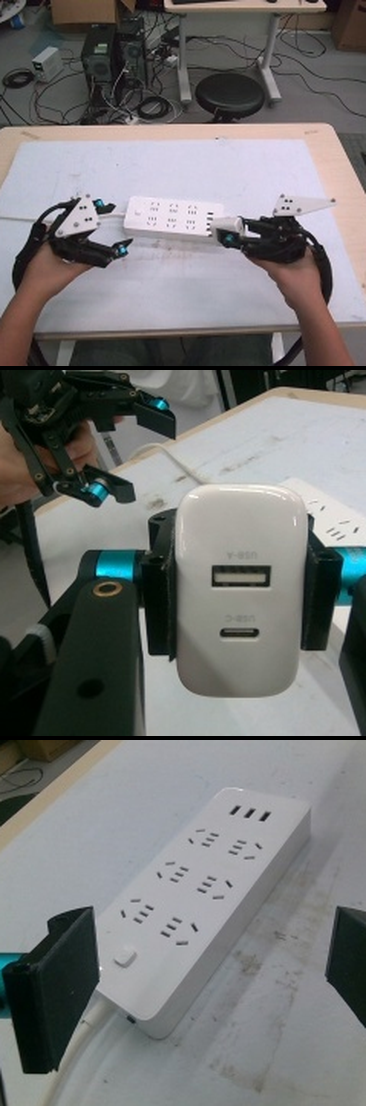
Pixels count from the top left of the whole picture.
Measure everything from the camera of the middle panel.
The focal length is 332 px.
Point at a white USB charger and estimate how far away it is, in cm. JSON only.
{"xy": [240, 585], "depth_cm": 9.0}
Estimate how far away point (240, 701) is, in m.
0.216
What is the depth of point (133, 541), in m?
0.406
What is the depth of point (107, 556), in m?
0.095
